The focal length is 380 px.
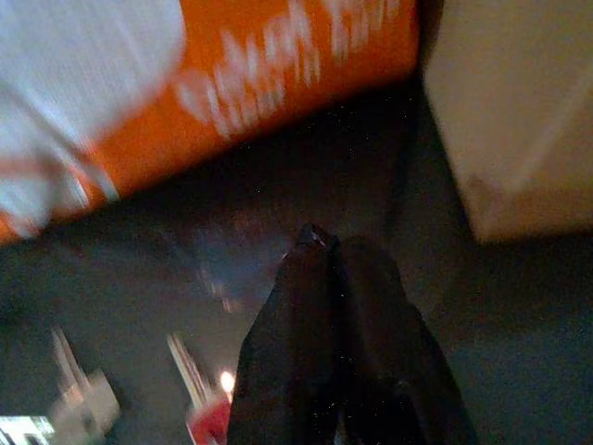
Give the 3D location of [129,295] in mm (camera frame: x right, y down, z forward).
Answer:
(-85, 39, 189)

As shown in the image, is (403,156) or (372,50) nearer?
(372,50)

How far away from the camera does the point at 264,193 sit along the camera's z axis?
0.20 m

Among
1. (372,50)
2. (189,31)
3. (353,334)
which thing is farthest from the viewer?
(372,50)

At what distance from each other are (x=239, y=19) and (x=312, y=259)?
92 mm

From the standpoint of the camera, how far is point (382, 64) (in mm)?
162

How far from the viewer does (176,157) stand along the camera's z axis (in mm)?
176

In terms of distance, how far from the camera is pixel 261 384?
5.9cm

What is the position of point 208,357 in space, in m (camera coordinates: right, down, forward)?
(-0.039, 0.062, 0.166)

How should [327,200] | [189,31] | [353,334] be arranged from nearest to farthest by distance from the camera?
[353,334] → [189,31] → [327,200]

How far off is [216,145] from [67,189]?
0.239ft

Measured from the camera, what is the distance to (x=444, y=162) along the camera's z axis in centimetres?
18.7

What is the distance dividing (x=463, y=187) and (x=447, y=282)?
1.65 inches

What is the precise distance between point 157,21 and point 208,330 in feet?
0.42

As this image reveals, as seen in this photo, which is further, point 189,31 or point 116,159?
point 116,159

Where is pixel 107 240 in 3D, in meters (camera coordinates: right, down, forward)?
(-0.104, 0.012, 0.205)

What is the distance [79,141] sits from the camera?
0.15m

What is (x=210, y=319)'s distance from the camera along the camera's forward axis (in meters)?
0.17

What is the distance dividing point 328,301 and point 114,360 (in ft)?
0.48

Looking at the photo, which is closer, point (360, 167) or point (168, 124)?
point (168, 124)

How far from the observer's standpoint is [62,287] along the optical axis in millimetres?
198

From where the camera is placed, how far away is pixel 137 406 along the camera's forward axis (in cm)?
16.2

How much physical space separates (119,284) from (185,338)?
50 mm
